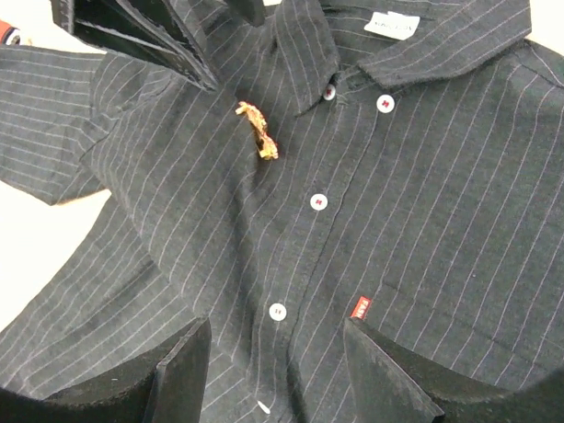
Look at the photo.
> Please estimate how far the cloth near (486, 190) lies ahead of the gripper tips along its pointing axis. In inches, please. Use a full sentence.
In the gripper's forward direction, the gap from the tips to the cloth near (486, 190) measures 4.0 inches.
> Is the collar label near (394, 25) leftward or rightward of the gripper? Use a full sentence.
Relative to the end effector, the collar label near (394, 25) falls on the right.
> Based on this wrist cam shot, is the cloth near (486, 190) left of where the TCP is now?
No.
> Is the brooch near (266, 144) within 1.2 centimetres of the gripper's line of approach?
No.
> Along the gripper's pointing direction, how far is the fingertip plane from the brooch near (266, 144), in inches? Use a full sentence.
In the pointing direction, the distance still to close between the jaws and the brooch near (266, 144) is 6.7 inches.
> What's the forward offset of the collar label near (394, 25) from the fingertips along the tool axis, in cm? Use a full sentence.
To be level with the collar label near (394, 25), the gripper must still advance 21.5 centimetres.
